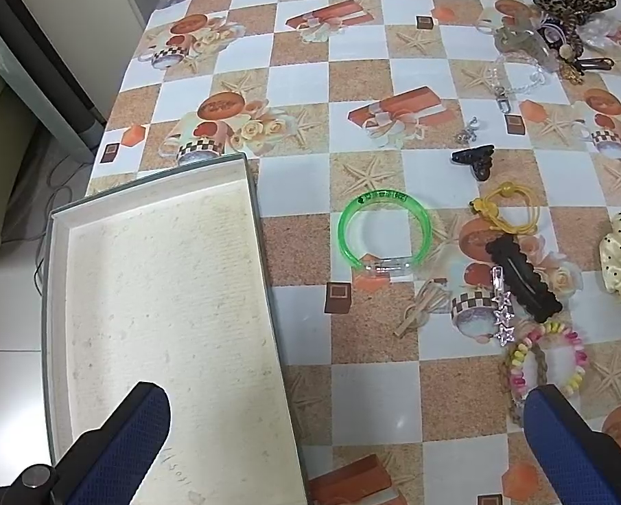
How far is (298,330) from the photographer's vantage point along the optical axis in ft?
1.074

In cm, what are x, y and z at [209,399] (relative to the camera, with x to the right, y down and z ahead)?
(-8.0, 11.3, 30.9)

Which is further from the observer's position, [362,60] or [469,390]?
[362,60]

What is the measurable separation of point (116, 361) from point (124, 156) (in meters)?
0.219

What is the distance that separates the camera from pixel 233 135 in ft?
1.349

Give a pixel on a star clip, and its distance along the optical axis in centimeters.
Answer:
(501, 307), 30.6 centimeters

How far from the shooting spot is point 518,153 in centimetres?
36.3

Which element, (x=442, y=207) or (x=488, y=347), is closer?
(x=488, y=347)

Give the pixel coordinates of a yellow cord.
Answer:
[508,207]

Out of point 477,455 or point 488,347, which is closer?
point 477,455

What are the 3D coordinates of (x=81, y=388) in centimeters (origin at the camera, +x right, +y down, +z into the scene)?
(-20.5, 11.8, 32.4)

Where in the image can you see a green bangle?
[385, 231]

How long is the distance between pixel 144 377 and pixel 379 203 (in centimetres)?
24.7

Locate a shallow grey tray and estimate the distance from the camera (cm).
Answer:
(66,235), 38.5 cm

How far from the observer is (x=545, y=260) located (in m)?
0.320

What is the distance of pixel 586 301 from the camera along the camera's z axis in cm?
30.0

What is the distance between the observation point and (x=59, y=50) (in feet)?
2.880

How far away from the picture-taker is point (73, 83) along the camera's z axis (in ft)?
3.214

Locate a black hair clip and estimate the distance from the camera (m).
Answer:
(525, 276), 0.311 m

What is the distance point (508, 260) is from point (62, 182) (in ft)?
4.216

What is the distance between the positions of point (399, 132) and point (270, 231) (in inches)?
6.05

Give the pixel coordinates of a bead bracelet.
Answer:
(549, 358)

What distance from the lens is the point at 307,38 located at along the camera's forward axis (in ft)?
1.492
